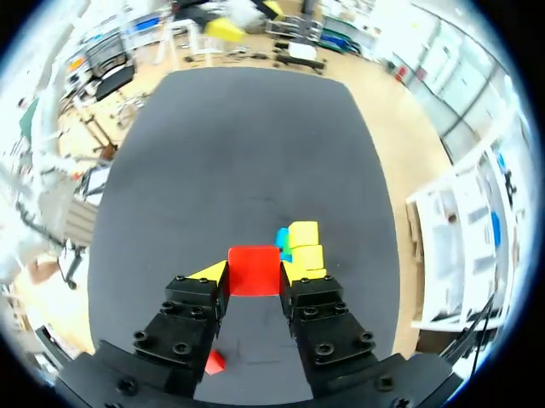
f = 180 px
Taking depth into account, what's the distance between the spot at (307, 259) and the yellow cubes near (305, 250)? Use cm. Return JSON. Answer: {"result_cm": 1.2}
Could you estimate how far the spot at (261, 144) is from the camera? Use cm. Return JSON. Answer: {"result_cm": 37.3}
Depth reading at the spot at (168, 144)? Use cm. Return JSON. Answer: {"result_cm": 35.8}
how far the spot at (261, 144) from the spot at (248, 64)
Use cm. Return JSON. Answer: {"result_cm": 211.4}
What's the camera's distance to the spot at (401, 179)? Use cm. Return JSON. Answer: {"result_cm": 127.9}
